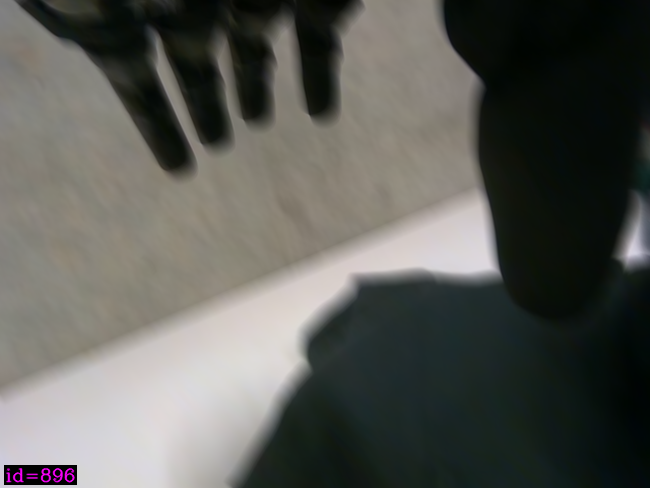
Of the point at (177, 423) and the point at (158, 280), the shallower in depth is the point at (177, 423).
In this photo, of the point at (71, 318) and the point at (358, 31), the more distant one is the point at (358, 31).
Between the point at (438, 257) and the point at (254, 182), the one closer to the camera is the point at (438, 257).
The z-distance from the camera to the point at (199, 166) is 608 millimetres.
